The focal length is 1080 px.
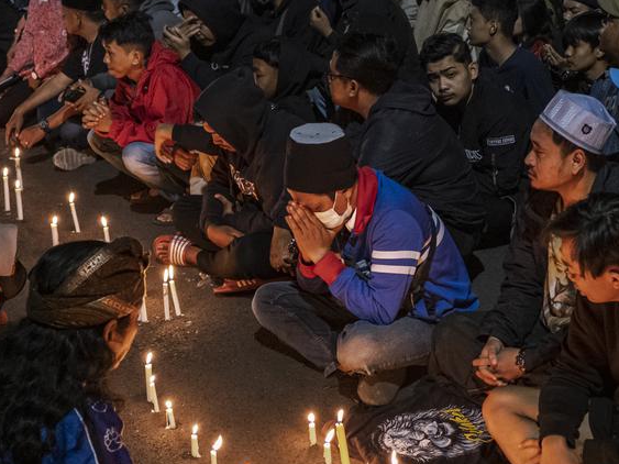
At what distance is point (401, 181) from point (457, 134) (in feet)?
3.23

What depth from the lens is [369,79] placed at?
6236 millimetres

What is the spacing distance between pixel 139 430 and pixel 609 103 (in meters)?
3.57

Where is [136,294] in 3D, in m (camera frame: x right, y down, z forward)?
(-0.56, 0.20, 3.53)

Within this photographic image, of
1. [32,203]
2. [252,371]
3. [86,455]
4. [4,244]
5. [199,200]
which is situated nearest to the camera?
[86,455]

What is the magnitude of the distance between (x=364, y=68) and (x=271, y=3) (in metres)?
3.39

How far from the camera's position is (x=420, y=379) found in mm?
5033

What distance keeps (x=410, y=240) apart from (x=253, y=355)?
1.46 metres

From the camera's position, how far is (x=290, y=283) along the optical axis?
5.73 meters

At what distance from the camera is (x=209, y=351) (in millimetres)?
5987

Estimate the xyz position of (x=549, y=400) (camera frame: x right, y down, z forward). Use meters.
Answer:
(0.94, 0.66, 4.26)

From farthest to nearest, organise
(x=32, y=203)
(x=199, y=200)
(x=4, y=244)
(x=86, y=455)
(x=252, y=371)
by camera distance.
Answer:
(x=32, y=203) → (x=199, y=200) → (x=252, y=371) → (x=4, y=244) → (x=86, y=455)

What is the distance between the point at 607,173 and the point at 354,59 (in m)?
1.85

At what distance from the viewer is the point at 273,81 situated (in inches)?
283

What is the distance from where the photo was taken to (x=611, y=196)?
3.88 meters

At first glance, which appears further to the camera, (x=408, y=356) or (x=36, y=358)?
(x=408, y=356)

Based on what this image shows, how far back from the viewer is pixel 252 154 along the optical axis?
20.6ft

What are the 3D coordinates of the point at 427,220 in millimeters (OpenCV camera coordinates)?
(544, -54, 4995)

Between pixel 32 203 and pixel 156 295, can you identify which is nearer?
pixel 156 295

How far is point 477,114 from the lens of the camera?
6.73 meters

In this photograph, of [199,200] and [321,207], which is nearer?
[321,207]

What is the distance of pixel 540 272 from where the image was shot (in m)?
4.94

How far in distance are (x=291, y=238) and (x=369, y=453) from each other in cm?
136
